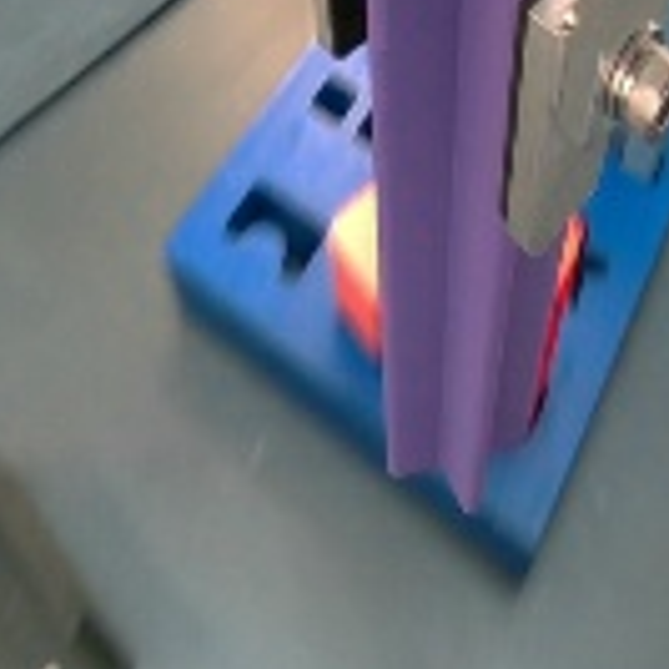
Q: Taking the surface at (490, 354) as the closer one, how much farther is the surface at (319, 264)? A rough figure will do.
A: 10 inches
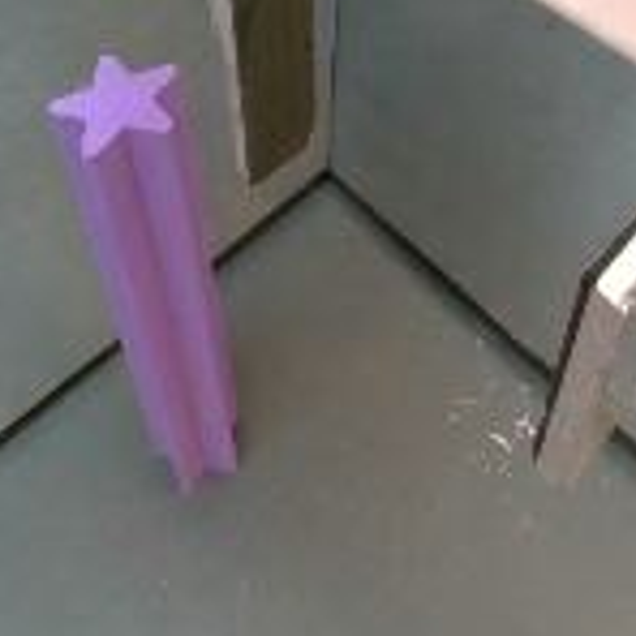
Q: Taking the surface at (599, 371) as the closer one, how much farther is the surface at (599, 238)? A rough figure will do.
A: 9 inches
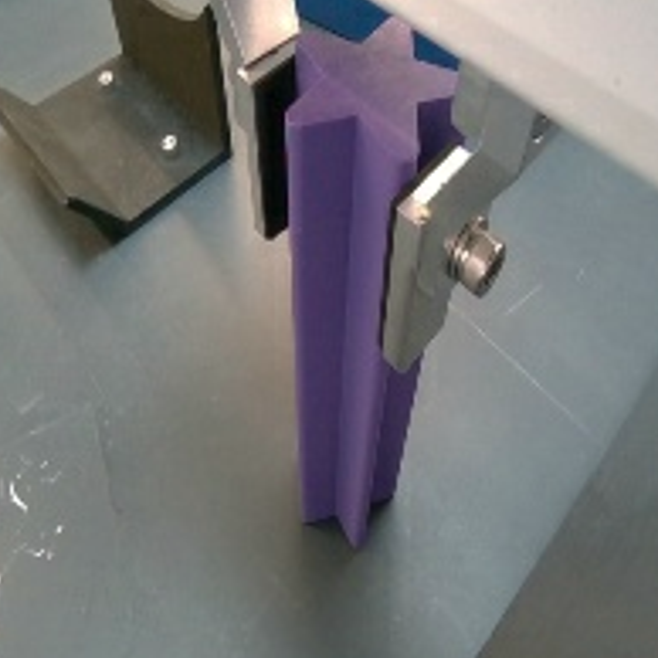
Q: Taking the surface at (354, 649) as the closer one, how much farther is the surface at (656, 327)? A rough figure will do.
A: 3 inches
